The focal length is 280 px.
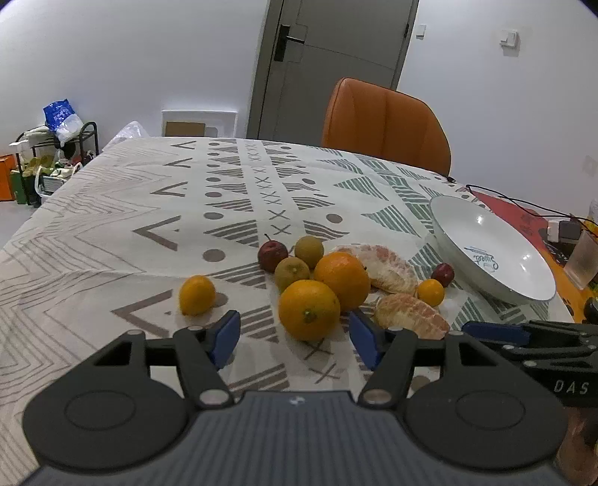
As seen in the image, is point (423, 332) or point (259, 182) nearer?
point (423, 332)

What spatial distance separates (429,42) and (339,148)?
4.073ft

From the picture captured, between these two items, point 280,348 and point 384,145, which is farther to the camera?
point 384,145

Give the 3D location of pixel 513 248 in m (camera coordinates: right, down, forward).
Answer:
(0.323, -0.002, 0.322)

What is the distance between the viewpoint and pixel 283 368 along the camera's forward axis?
0.521 feet

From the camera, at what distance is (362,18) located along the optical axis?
121.6cm

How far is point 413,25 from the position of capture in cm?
123.3

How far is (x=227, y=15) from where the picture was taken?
1.11 m

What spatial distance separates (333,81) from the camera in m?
1.47

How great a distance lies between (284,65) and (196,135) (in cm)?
66.4

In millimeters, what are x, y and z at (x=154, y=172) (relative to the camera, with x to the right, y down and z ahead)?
(-187, -101, 322)

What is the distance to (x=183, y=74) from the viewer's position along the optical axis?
1.28m

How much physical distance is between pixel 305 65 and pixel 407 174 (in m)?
1.29

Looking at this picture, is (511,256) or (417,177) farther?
(417,177)

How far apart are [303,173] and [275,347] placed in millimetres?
276

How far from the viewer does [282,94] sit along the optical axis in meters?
1.48

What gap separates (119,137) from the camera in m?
1.24

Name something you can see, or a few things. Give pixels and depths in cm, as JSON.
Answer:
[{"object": "table", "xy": [111, 224], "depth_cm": 22.3}]
